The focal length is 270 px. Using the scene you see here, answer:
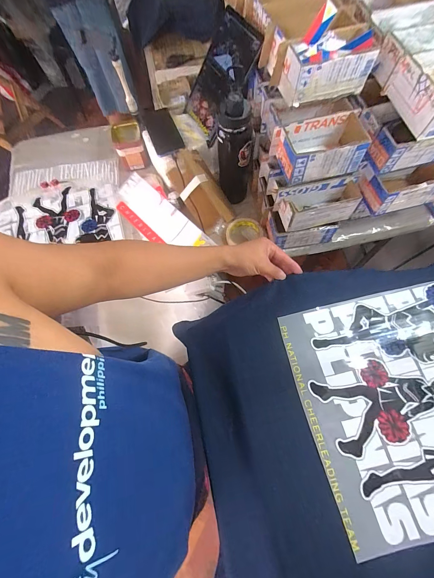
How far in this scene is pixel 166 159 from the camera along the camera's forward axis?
0.698m

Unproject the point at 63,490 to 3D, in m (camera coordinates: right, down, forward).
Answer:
(-0.098, 0.129, 0.171)

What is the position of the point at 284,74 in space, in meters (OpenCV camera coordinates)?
(0.135, -0.432, 0.538)

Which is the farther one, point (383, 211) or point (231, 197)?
point (231, 197)

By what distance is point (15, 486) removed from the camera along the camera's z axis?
0.149m

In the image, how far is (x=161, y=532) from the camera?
0.876 ft

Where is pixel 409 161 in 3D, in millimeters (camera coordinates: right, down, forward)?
(402, -266, 558)

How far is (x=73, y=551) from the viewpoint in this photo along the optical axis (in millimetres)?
162

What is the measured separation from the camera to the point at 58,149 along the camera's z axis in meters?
0.902

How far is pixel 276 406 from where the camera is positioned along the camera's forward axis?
0.454 meters

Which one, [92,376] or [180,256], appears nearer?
[92,376]

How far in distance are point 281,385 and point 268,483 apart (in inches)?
5.80

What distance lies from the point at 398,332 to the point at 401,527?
11.19 inches

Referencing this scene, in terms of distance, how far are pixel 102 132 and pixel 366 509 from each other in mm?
1167

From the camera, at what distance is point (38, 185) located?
839mm

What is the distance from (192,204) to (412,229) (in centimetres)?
60.7

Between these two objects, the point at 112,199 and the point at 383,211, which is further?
the point at 112,199

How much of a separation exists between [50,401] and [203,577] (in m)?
1.339

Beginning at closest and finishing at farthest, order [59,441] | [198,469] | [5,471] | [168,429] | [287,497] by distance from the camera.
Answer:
1. [5,471]
2. [59,441]
3. [168,429]
4. [287,497]
5. [198,469]

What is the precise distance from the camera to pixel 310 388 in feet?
1.468

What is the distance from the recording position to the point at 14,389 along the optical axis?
6.55 inches

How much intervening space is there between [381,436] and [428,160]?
22.01 inches

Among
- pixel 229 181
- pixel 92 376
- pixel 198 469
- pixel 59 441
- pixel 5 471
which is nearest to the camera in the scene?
pixel 5 471
